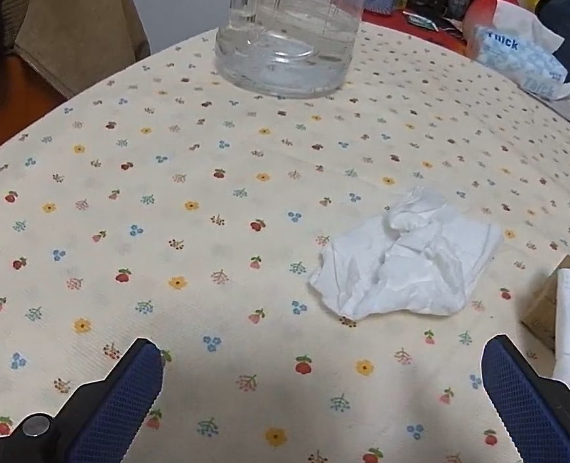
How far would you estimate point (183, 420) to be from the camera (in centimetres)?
13.4

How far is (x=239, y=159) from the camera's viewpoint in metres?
0.24

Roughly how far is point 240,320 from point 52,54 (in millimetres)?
390

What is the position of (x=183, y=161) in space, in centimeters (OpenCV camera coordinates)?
(-6.1, -4.2, 23.5)

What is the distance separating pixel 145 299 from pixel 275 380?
0.07 metres

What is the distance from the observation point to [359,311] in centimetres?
17.5

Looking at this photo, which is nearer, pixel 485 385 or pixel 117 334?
pixel 485 385

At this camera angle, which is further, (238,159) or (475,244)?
(238,159)

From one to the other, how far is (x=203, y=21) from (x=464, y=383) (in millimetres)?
1225

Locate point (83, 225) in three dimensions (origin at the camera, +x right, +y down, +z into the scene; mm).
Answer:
(-104, -3, 189)

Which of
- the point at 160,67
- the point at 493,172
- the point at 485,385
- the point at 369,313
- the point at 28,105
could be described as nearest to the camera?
the point at 485,385

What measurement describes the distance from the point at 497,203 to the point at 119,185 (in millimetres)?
250

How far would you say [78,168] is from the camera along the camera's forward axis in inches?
8.52

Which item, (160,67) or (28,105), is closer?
(160,67)

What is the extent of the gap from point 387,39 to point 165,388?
502 mm

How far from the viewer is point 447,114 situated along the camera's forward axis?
349 millimetres

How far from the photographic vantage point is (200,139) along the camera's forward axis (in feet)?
0.83

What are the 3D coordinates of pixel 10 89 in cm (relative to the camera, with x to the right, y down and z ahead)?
(-35.6, -17.8, 40.6)

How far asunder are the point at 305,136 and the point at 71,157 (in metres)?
0.16

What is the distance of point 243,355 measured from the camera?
157 millimetres

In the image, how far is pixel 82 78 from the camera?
382mm

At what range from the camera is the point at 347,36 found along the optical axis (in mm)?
303

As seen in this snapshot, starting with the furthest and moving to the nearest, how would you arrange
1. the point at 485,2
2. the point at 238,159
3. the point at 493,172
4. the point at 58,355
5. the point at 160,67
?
1. the point at 485,2
2. the point at 160,67
3. the point at 493,172
4. the point at 238,159
5. the point at 58,355
